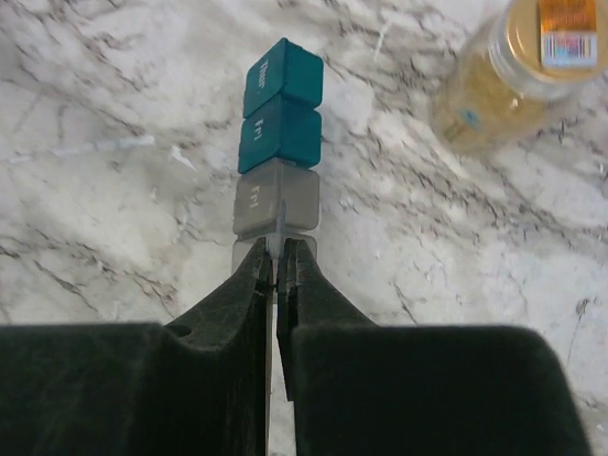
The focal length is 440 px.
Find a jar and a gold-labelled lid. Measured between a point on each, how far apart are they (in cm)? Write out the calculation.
Jar: at (554, 40), depth ≈ 14.2 cm
Gold-labelled lid: at (524, 26), depth ≈ 14.5 cm
Gap across the image ≈ 1.0 cm
Depth gap = 14.5 − 14.2 = 0.3 cm
Distance = √(gap across the image² + depth gap²) = √(1.0² + 0.3²) = 1.0 cm
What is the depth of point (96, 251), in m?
0.244
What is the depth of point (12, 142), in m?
0.256
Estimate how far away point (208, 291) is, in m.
0.236
